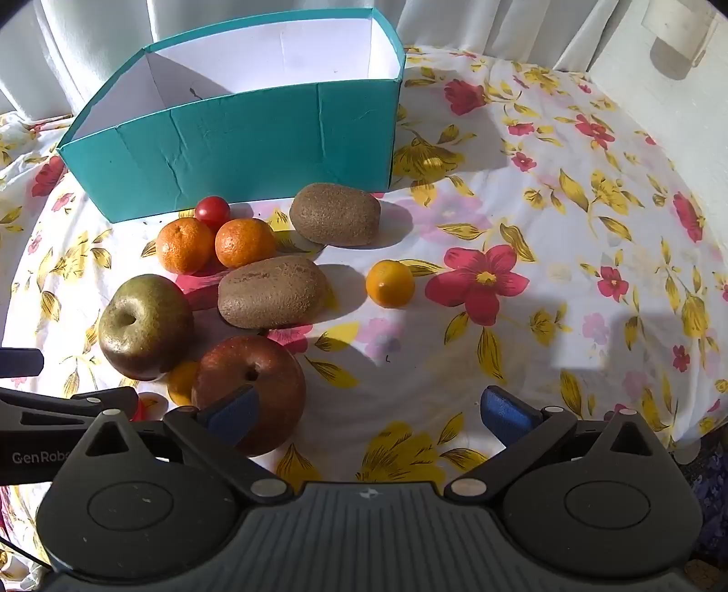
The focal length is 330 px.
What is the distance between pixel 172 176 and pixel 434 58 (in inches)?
16.02

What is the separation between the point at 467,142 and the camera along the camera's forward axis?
312 mm

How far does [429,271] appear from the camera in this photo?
0.808 ft

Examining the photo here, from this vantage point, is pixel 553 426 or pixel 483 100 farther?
pixel 483 100

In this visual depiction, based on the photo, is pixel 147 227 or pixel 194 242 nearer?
pixel 194 242

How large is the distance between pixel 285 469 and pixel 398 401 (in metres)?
0.082

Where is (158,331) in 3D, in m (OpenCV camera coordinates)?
(-0.120, 0.014, 0.168)

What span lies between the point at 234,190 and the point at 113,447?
237 mm

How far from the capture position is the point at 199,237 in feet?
0.725

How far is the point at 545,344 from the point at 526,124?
0.280 meters

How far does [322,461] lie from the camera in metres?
0.189

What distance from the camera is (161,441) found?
0.232ft

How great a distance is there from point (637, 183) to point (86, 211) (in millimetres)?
672

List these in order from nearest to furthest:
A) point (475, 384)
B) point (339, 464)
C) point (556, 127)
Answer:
point (339, 464) → point (475, 384) → point (556, 127)

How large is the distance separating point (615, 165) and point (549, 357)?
0.312 metres

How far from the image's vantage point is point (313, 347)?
22.0 cm

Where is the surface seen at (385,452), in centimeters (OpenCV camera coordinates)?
(1.0, 8.8, 19.3)

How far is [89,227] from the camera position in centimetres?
25.7

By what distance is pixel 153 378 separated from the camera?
0.177m

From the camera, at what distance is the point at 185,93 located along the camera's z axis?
32.7 centimetres

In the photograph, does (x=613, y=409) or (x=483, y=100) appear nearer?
(x=613, y=409)

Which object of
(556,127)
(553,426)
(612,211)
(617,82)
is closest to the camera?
(553,426)

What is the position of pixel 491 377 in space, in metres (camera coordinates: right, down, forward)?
(0.083, 0.048, 0.215)
